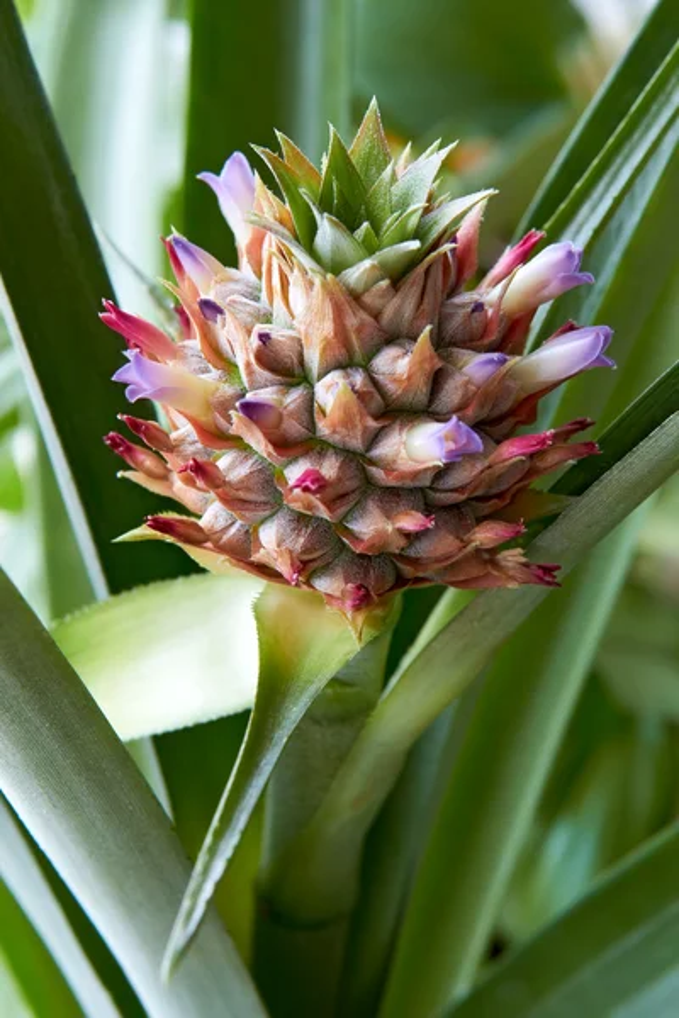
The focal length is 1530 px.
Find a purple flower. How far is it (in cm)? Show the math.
Location: (564, 358)
Edge pixels: (515, 379), (611, 335)
Size in pixels = √((611 - 515)² + (379 - 335)²) = 106 px
Physical size ≈ 2.0 cm
Distance from the camera = focal length × physical size / size in pixels = 1530 × 2.0 / 106 = 28.9 cm
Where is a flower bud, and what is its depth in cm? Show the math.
Location: (167, 385)
Edge pixels: (119, 369), (209, 401)
Size in pixels = √((209 - 119)² + (401 - 369)²) = 96 px
Physical size ≈ 1.8 cm
Distance from the camera = focal length × physical size / size in pixels = 1530 × 1.8 / 96 = 28.7 cm
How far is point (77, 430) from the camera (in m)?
0.34
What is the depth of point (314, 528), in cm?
28.7
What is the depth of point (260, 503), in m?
0.29
